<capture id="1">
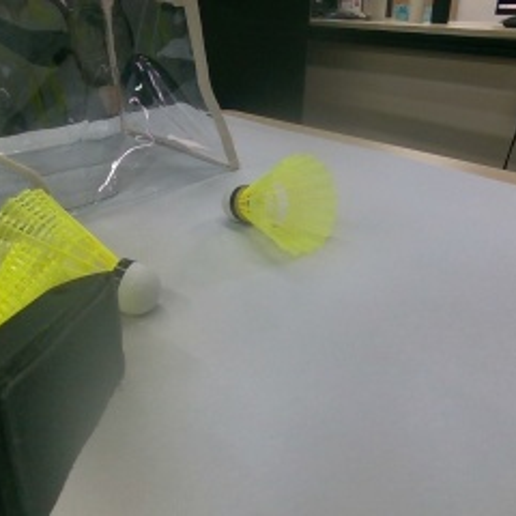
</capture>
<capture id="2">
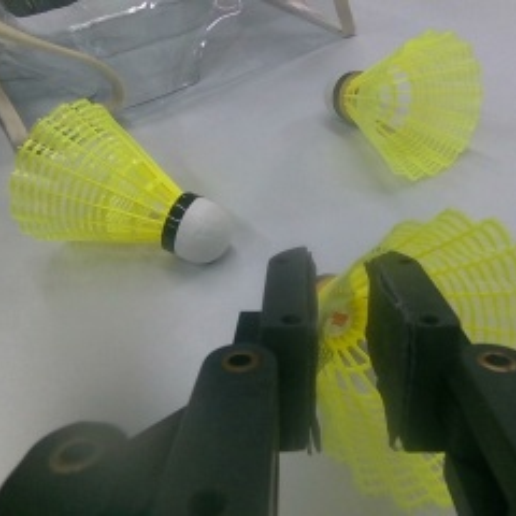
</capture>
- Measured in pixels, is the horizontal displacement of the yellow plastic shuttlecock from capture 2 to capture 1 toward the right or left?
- Left
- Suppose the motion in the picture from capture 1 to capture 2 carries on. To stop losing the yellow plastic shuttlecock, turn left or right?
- Right
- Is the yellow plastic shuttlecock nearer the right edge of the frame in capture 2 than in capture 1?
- Yes
